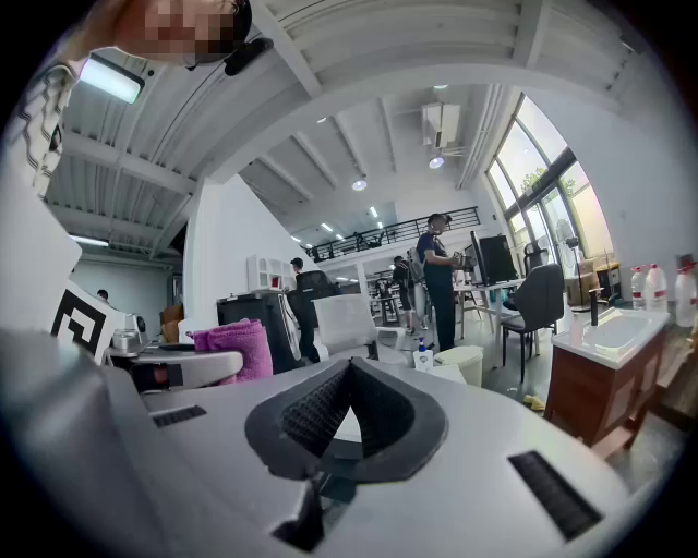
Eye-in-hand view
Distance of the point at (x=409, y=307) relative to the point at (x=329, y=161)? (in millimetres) Around 5630 millimetres
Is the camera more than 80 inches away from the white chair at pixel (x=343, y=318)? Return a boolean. False
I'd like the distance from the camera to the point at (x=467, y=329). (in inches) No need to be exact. Around 93 inches
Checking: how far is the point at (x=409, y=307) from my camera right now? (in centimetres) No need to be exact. Around 304 centimetres
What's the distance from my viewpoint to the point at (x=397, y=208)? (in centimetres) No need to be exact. Around 610 centimetres
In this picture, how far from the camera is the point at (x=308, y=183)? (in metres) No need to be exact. Around 6.00 metres
